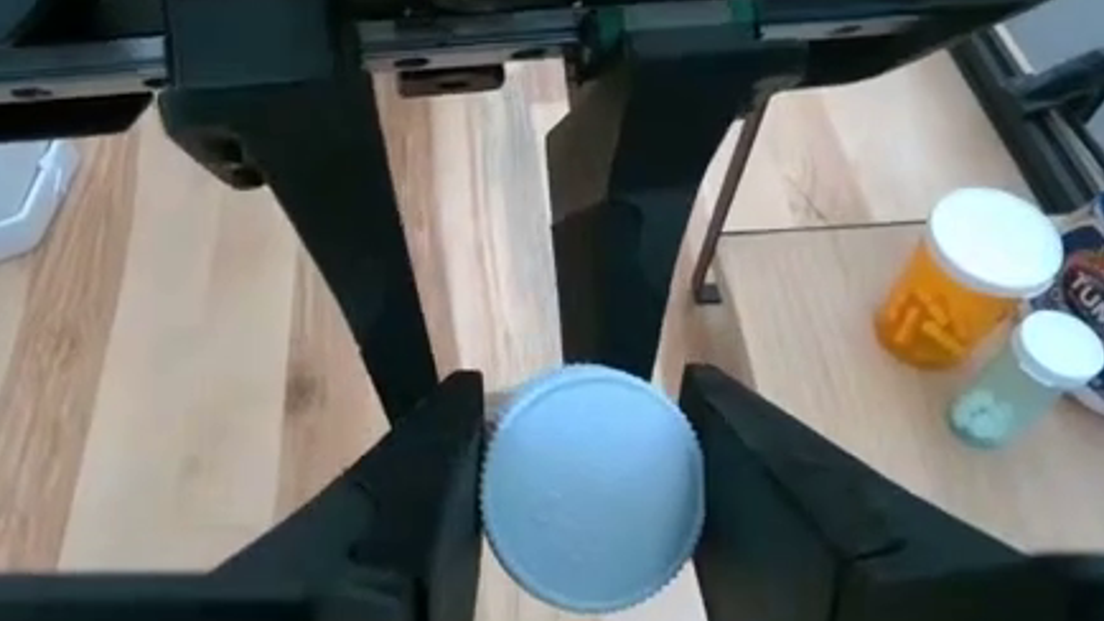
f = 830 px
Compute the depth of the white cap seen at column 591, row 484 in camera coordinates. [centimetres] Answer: 9.0cm
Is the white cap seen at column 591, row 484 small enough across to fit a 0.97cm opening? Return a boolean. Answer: False
